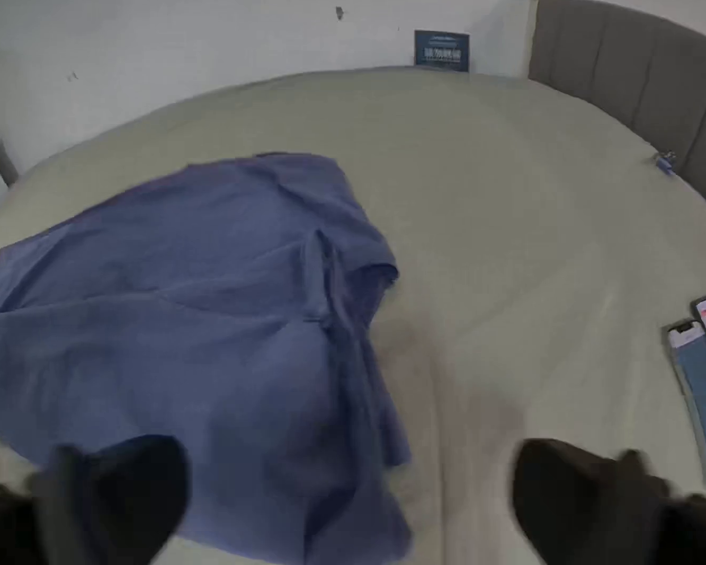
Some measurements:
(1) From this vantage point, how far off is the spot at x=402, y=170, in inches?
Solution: 11.6in.
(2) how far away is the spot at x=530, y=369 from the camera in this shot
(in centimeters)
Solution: 15.7cm.
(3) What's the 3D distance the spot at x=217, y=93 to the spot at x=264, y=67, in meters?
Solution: 0.164m.
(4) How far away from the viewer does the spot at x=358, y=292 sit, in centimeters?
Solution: 22.9cm.
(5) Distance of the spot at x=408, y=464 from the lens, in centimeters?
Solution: 13.4cm.
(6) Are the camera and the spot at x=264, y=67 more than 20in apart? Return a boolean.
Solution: True
